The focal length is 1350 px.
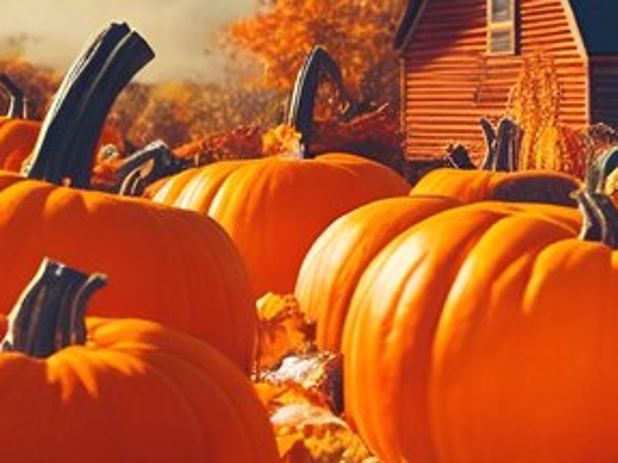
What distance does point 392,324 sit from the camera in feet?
11.0

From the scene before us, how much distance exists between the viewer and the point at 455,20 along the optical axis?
24.1m

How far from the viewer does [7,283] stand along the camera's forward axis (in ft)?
11.9

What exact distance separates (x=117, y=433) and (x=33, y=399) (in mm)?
169

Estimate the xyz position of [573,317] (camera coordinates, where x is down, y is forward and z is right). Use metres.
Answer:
(0.20, 3.12, 0.62)

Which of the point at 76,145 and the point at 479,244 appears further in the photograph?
the point at 76,145

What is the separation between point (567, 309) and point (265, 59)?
3658cm

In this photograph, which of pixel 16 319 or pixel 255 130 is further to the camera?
pixel 255 130

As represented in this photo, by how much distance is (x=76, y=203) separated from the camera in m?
3.76

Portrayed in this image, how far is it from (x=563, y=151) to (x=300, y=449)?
650 centimetres

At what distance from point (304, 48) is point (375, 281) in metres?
34.1

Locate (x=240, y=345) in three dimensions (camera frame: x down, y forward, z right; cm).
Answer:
(33, 397, -20)

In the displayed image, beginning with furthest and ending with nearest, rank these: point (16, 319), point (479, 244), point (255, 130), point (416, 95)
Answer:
point (416, 95) > point (255, 130) > point (479, 244) > point (16, 319)

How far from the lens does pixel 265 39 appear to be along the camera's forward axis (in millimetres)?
39136

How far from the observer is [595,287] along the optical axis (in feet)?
10.3

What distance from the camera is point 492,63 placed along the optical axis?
907 inches

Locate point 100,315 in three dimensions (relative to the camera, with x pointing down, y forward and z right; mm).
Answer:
(223, 3672, -555)

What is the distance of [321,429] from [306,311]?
0.79m

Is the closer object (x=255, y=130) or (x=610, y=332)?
(x=610, y=332)

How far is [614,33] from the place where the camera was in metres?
20.1

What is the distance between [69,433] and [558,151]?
7.37m

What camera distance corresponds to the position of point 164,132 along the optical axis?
833 inches

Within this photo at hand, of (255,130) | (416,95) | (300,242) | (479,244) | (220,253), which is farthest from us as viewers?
(416,95)
